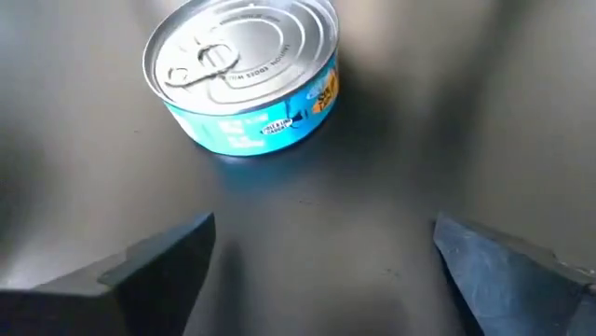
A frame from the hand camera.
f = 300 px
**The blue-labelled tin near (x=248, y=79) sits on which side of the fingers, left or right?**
left

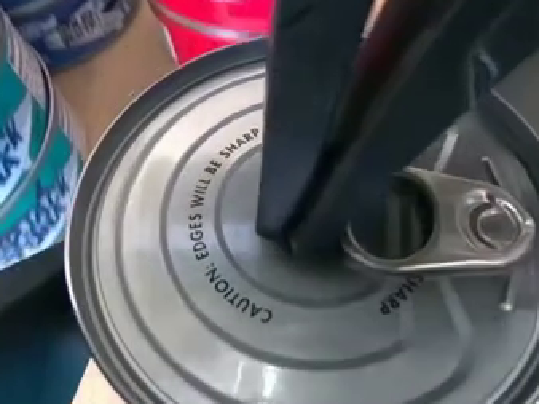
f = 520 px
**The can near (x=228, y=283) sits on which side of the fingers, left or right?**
left

